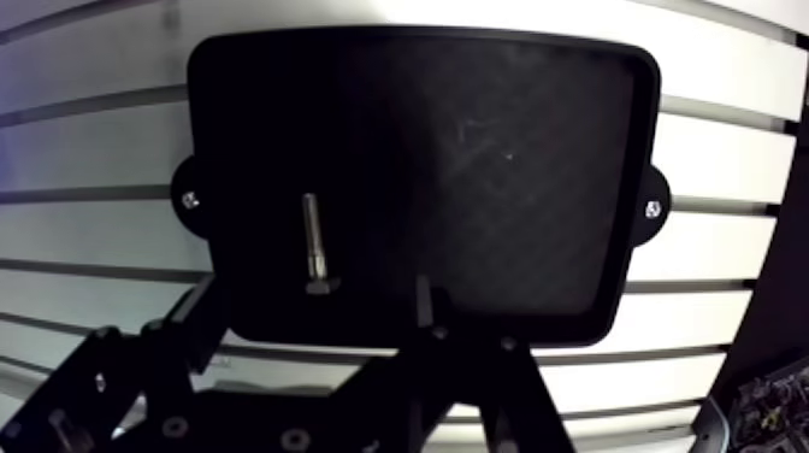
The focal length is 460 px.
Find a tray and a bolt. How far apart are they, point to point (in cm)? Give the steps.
Tray: at (480, 157), depth ~ 19.7 cm
Bolt: at (316, 247), depth ~ 20.8 cm
Offset across the image ~ 8.3 cm
Depth offset = 20.8 - 19.7 = 1.1 cm
Distance = sqrt(offset across the image**2 + depth offset**2) = sqrt(8.3**2 + 1.1**2) = 8.4 cm
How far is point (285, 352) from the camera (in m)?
0.256
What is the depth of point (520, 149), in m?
0.195
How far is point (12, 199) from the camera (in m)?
0.221
